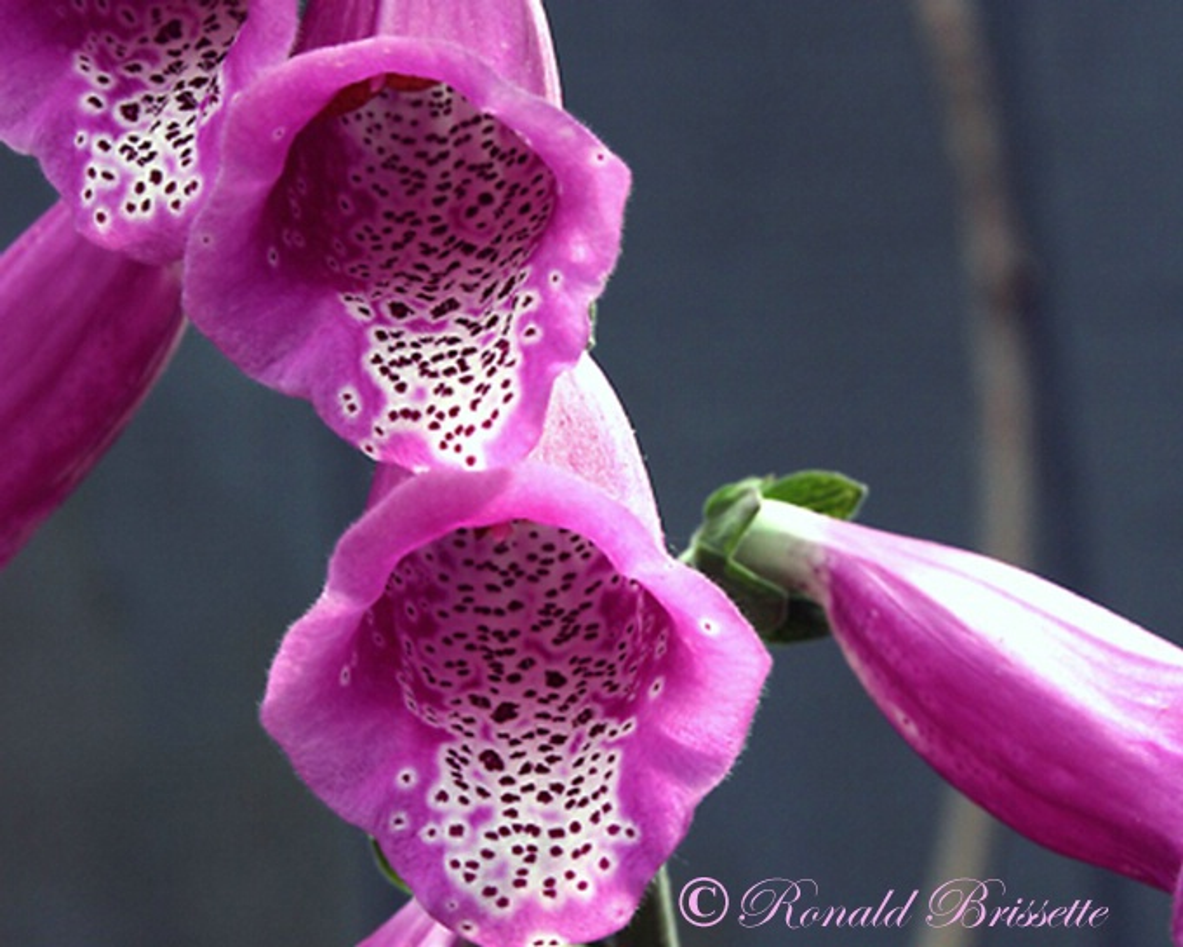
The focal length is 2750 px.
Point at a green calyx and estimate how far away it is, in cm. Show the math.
Location: (731, 530)
Edges: (748, 620), (790, 474)
Span in the image = sqrt((790 - 748)**2 + (620 - 474)**2) = 152 px
True span ~ 1.1 cm
Distance from the camera = focal length * true span / span in the image = 2750 * 1.1 / 152 = 19.9 cm
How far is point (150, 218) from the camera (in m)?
0.154
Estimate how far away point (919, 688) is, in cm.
17.9
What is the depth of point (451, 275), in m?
0.158
